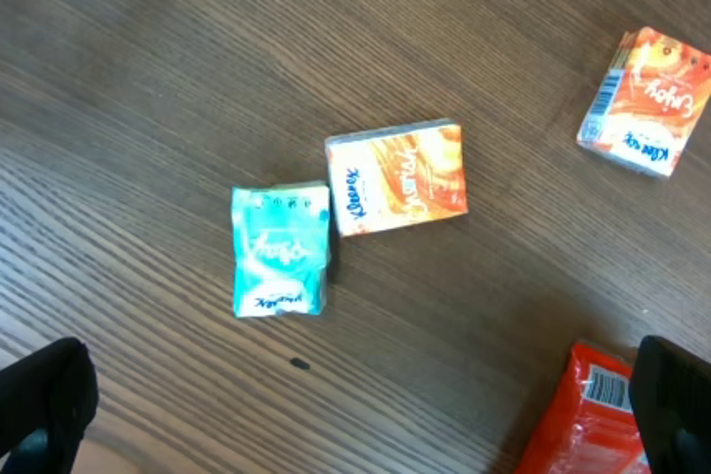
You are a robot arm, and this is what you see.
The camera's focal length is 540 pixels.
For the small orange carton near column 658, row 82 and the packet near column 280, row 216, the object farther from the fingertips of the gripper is the small orange carton.
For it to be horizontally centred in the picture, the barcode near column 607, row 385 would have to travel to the left.
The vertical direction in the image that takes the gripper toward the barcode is down.
